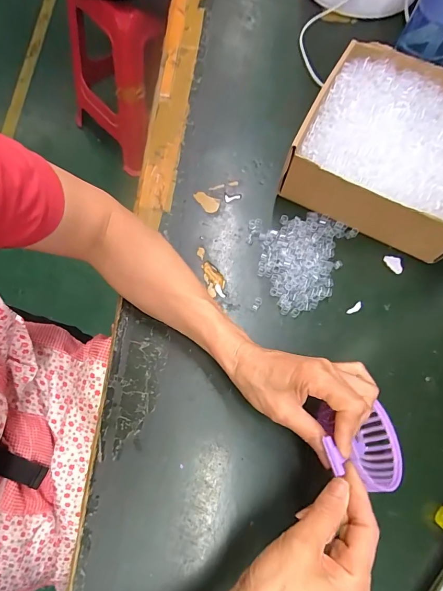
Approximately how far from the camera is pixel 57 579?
0.357 metres

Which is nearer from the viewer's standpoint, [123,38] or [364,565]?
[364,565]

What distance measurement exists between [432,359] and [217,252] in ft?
0.868

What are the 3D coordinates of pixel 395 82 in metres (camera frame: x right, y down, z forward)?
(0.196, -0.237, 0.480)

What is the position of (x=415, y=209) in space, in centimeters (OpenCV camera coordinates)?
(19.3, -8.0, 40.4)

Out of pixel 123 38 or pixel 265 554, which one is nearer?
pixel 265 554

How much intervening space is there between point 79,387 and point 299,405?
0.777ft

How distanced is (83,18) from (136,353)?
4.057ft

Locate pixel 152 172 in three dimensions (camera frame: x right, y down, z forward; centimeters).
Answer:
(-9.0, -14.5, 46.9)

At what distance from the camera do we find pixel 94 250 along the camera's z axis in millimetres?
342

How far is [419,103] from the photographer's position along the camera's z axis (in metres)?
0.477

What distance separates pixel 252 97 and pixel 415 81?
204mm

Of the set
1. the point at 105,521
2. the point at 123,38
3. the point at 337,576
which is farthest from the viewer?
the point at 123,38

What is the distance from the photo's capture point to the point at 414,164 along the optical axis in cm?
43.9

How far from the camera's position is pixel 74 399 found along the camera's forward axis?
367 millimetres

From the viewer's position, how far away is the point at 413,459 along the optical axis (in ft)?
1.191

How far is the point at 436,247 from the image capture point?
43.2 centimetres

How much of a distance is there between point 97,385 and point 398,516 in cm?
32.9

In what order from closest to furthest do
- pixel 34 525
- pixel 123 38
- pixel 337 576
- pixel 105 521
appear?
pixel 337 576 < pixel 105 521 < pixel 34 525 < pixel 123 38

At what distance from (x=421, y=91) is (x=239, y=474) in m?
0.482

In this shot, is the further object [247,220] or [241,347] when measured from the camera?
[247,220]

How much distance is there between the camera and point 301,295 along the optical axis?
41.5cm

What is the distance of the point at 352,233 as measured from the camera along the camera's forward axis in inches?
18.22
